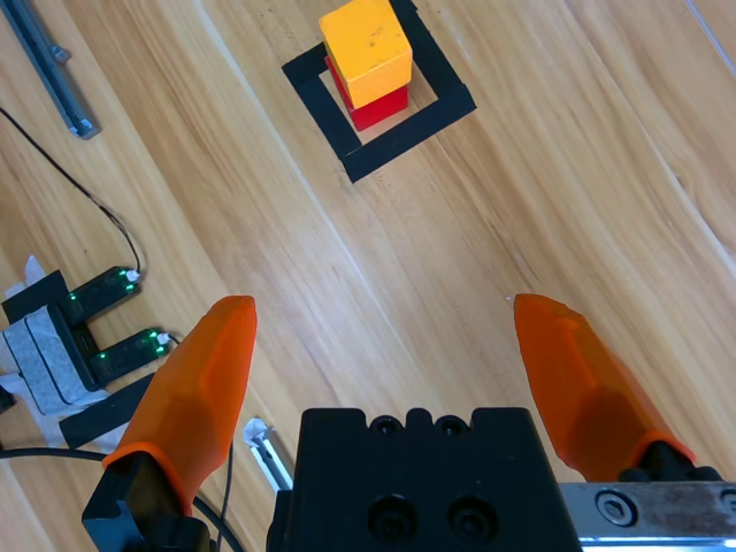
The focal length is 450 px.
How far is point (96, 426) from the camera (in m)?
0.344
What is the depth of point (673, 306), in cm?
30.4
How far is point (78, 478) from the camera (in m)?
0.346
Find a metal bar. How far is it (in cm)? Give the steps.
Position in the image: (47, 63)
Endpoints: (38, 73), (69, 56)
Size in the image = sqrt((69 - 38)^2 + (73 - 56)^2) = 35 px
Actual size: about 2.7 cm
Depth = focal length * actual size / size in the image = 450 * 2.7 / 35 = 34.7 cm
